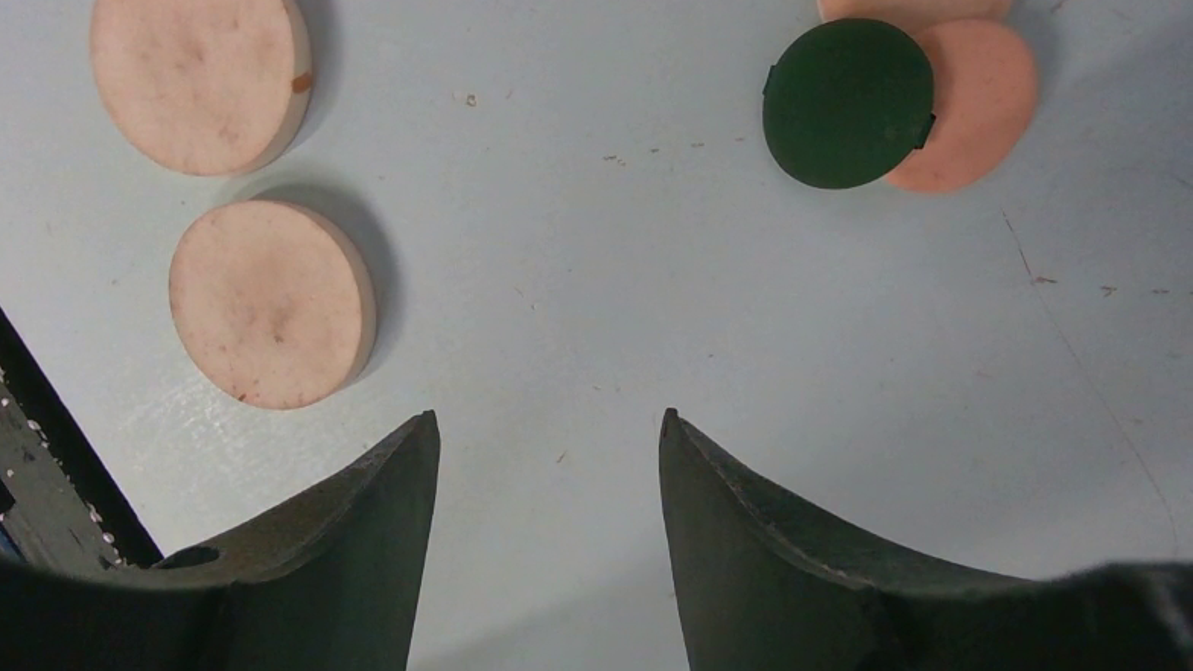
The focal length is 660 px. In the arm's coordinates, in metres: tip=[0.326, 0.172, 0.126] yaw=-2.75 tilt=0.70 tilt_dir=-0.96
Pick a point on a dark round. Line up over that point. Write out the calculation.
Dark round: at (849, 81)
Going straight down, the gripper lands at: (600, 338)
Gap right in the picture ≈ 0.079 m
Gap up in the picture ≈ 0.090 m
Picture right, in the arm's axes = (cos(yaw), sin(yaw)) = (cos(-2.75), sin(-2.75)) = (-0.924, -0.382)
Picture up, in the arm's axes = (-sin(yaw), cos(yaw)) = (0.382, -0.924)
Move = gap right · picture right + gap up · picture up = 0.079 · (-0.924, -0.382) + 0.090 · (0.382, -0.924) = (-0.039, -0.113) m
Target = tip + move = (0.326, 0.172) + (-0.039, -0.113) = (0.287, 0.059) m
Length of the move = √((-0.039)² + (-0.113)²) = 0.120 m
Lined up already (within 0.02 m)? 0.120 ≥ 0.02, so no
